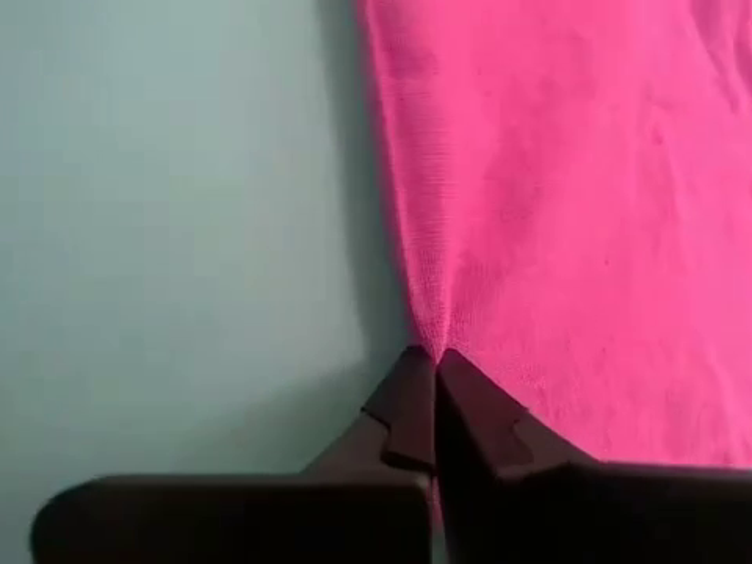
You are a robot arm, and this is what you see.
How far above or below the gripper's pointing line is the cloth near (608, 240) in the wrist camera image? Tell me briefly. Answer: Estimate: 0.016 meters up.
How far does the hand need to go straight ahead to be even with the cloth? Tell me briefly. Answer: About 0.047 meters along the axis.
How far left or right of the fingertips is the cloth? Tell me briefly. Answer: It's 0.057 meters to the right.
